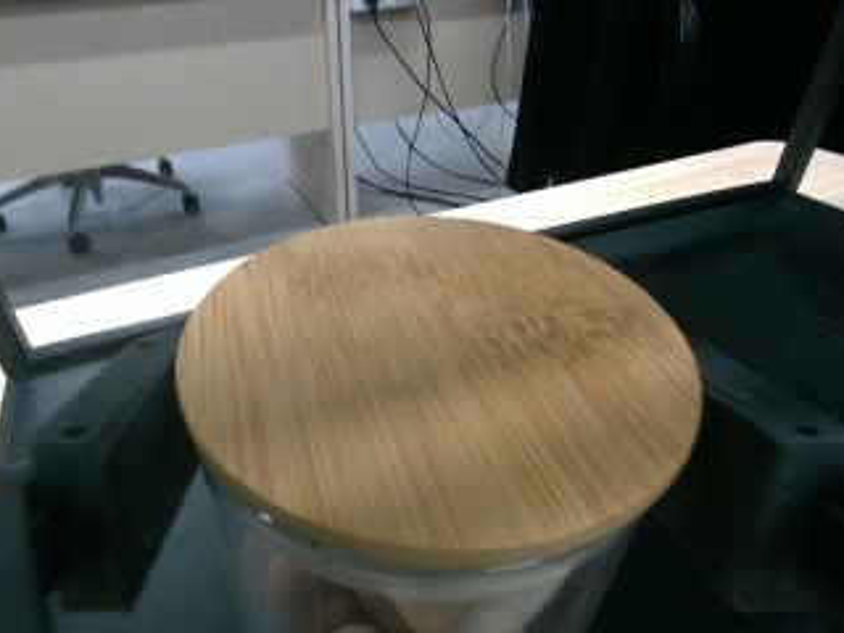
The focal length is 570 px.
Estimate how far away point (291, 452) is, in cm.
5.3
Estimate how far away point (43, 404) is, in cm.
19.1
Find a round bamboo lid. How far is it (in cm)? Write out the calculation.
Location: (439, 389)
Endpoints: (180, 394), (700, 394)
Span in the image = 700 − 180 = 520 px
Real span ≈ 5.4 cm
Depth = focal length × real span ÷ span in the image = 570 × 5.4 ÷ 520 = 5.9 cm
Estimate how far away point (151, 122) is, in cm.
130.4
